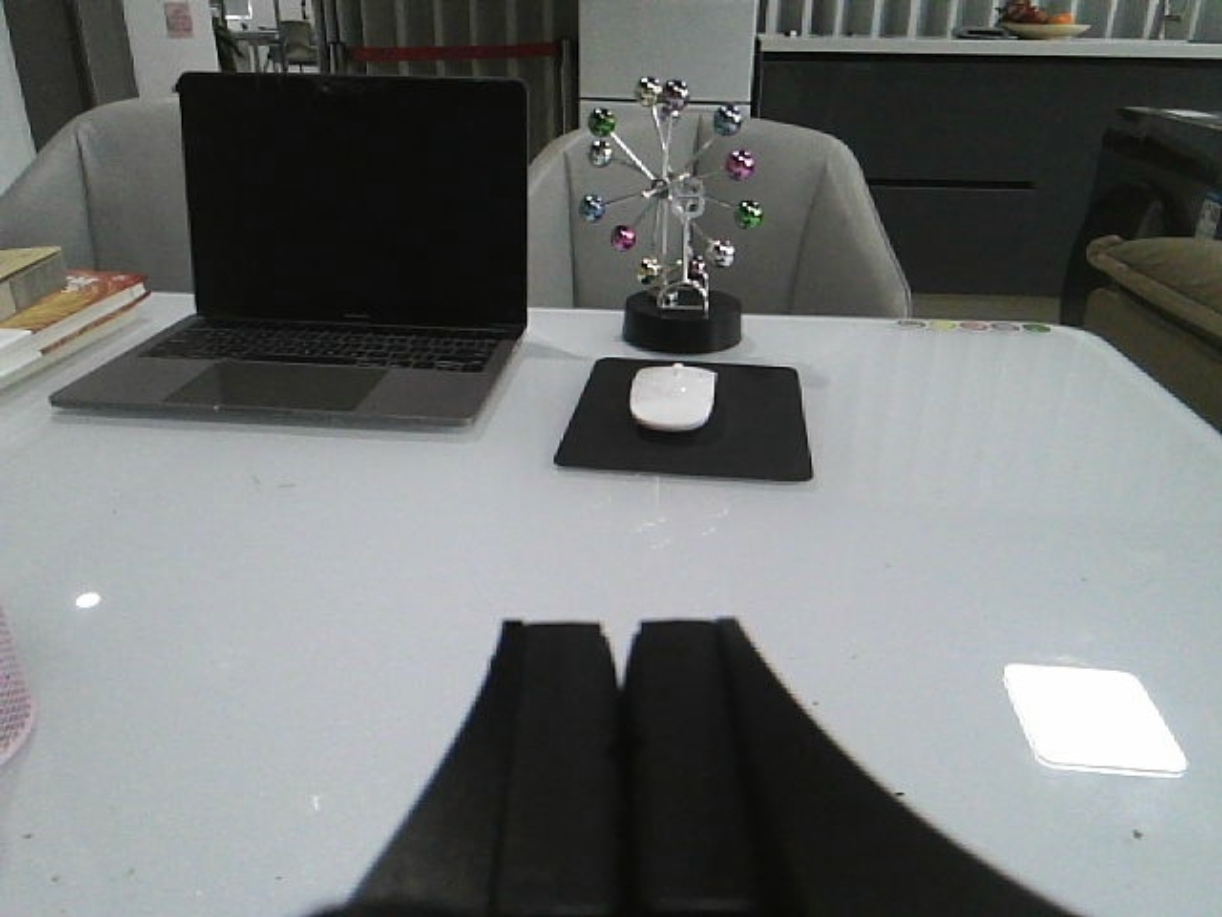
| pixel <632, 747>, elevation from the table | 194 mm |
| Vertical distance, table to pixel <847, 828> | 200 mm |
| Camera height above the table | 262 mm |
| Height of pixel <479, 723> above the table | 196 mm |
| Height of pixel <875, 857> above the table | 201 mm |
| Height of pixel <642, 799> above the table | 196 mm |
